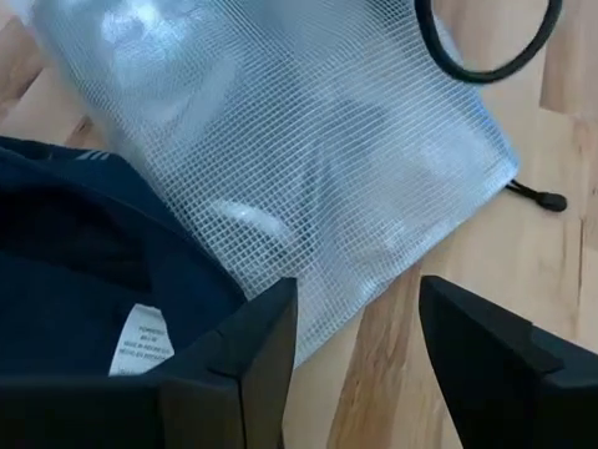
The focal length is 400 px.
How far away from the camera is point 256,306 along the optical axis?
84 mm

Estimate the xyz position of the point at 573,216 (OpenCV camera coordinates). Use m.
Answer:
(0.194, -0.006, 0.270)

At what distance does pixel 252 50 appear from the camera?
244mm

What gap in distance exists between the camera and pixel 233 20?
250mm

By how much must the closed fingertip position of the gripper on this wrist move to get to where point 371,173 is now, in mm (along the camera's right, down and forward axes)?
(27, -51, 134)

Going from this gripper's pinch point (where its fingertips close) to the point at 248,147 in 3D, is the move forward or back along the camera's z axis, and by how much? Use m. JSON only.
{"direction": "forward", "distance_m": 0.119}

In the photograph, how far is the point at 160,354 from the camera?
0.22 meters

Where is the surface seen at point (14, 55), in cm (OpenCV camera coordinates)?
(-20.1, -12.0, 29.9)

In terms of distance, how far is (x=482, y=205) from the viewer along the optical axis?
0.27 meters

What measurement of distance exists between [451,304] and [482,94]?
0.902 feet

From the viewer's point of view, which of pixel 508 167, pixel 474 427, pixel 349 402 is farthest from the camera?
pixel 508 167

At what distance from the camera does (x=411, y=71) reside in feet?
0.84

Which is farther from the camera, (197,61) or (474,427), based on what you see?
(197,61)

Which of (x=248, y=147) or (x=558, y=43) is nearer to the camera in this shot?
(x=248, y=147)

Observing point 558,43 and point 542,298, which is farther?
point 558,43

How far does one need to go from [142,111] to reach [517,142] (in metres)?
0.26

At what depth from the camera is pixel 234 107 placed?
23.3 centimetres

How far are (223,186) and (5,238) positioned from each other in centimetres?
13.1

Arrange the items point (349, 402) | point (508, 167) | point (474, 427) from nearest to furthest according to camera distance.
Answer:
point (474, 427)
point (349, 402)
point (508, 167)

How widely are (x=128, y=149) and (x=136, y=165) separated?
0.01 m

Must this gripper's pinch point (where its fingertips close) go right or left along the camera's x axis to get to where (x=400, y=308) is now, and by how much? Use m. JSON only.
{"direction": "right", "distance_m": 0.045}

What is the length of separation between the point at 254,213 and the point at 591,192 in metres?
0.24

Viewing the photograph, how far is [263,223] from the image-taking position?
21.9cm

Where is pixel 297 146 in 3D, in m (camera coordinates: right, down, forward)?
(-0.001, -0.044, 0.231)

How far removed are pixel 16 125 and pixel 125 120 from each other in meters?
0.10

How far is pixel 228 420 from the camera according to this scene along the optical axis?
5.2 cm

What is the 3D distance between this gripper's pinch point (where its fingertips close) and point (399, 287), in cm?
14.8
